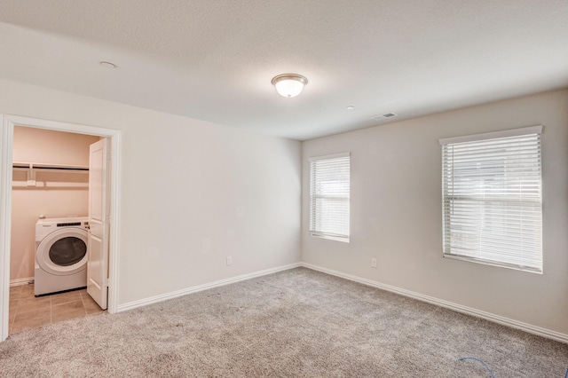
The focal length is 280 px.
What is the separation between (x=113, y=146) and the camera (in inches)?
124

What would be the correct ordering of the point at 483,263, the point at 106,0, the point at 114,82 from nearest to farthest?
1. the point at 106,0
2. the point at 114,82
3. the point at 483,263

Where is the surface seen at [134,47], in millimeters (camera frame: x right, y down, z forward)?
(-1063, -1007, 1978)

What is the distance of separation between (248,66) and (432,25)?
1.32 meters

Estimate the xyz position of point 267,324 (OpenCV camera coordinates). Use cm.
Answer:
(-17, 140, 288)

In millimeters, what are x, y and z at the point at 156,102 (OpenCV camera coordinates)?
(-1448, -984, 3162)

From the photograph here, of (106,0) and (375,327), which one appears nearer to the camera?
(106,0)

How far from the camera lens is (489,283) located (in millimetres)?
3039

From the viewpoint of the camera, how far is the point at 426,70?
231 cm

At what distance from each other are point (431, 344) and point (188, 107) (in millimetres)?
3555

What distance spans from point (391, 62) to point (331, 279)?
3.31 metres

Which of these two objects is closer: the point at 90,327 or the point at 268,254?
the point at 90,327

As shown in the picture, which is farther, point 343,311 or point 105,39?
point 343,311

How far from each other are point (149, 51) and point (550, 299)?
4.15 m

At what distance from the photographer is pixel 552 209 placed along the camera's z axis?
267cm

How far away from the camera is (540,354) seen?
239 centimetres

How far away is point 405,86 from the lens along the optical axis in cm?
264

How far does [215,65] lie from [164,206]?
203cm

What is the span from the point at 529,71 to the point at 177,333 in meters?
3.88

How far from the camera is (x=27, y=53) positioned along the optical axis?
2061 millimetres

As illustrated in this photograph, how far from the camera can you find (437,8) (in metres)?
1.55

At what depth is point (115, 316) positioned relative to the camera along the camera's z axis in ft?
9.96

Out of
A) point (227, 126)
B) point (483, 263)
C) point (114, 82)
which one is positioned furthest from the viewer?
point (227, 126)
